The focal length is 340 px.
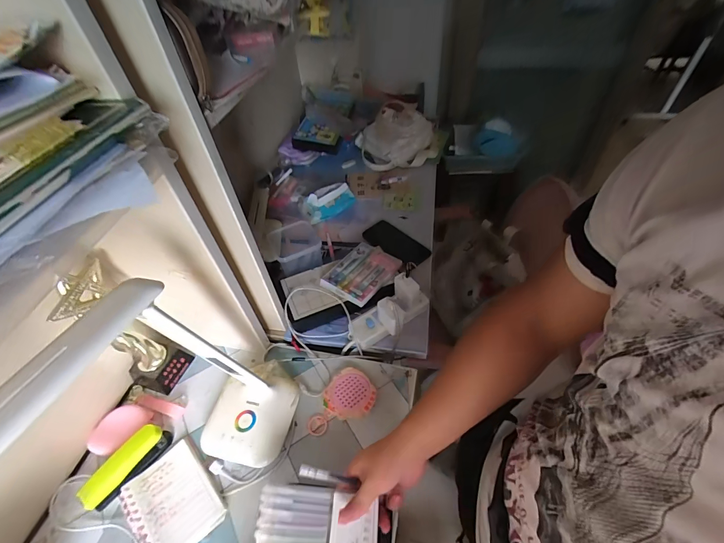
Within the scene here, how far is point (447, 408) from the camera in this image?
0.419 metres

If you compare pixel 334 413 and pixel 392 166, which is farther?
pixel 392 166

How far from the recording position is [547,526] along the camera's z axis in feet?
0.937

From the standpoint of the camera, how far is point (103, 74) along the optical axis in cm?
29.8

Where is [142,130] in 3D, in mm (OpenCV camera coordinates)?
(-206, -133, 319)

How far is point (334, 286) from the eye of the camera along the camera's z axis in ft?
2.236

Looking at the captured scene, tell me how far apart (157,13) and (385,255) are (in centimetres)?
52.2

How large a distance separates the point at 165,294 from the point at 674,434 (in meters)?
0.646

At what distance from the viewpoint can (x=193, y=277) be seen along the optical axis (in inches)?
20.03

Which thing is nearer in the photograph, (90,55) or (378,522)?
(90,55)

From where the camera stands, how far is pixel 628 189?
24.6 cm

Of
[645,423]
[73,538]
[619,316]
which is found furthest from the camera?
[73,538]

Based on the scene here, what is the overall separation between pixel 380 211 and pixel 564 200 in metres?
0.444

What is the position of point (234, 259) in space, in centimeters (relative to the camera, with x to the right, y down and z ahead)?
(-20.9, -2.0, 55.8)

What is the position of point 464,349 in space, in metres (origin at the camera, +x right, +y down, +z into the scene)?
(0.125, 0.095, 0.417)

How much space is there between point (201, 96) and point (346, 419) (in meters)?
0.499

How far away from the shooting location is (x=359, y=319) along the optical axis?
64.6 centimetres

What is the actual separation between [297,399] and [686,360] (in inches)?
19.72

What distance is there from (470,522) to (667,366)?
66.6 centimetres

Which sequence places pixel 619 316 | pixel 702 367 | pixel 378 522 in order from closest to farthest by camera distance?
pixel 702 367
pixel 619 316
pixel 378 522

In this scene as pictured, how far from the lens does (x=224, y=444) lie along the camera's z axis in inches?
20.55

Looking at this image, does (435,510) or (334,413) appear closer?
(334,413)

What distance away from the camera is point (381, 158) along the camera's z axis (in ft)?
3.572
